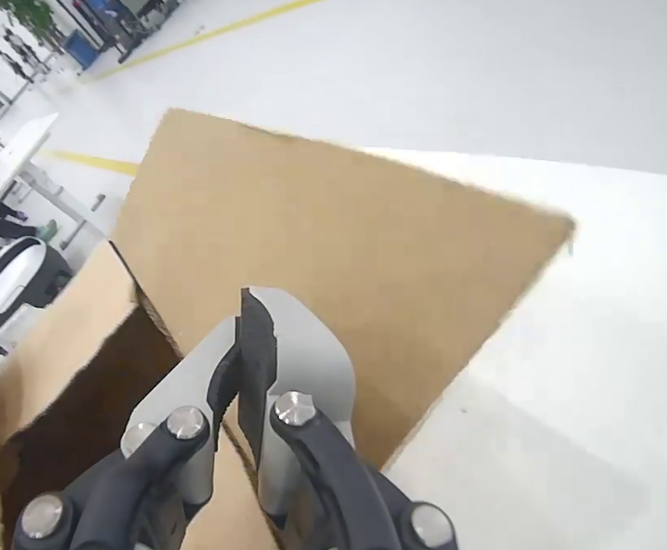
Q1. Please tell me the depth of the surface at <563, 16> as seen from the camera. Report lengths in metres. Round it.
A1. The depth is 1.42 metres.

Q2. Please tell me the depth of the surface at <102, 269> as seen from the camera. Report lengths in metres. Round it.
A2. The depth is 0.28 metres.

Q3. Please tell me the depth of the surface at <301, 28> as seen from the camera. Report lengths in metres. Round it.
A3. The depth is 2.36 metres.

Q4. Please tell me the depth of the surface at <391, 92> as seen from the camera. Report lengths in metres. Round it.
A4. The depth is 1.61 metres.

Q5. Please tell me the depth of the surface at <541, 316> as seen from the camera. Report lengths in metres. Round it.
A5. The depth is 0.29 metres.

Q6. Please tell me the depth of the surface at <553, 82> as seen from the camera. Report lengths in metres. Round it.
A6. The depth is 1.28 metres.

